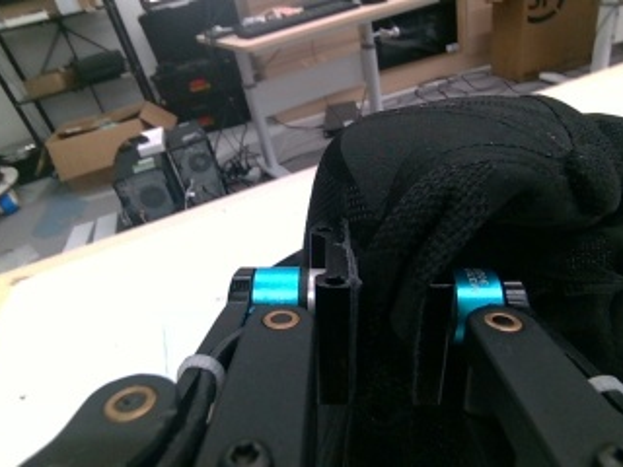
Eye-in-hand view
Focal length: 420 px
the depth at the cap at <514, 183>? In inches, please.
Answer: approximately 3.2 inches
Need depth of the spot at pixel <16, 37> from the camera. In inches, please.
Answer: approximately 99.7 inches
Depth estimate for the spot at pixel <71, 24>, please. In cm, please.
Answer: approximately 256.5 centimetres
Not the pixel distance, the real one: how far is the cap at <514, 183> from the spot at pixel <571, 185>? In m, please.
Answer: approximately 0.016 metres
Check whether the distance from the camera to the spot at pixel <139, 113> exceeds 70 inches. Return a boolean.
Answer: true
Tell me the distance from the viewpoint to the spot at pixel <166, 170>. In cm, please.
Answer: approximately 142.6 centimetres
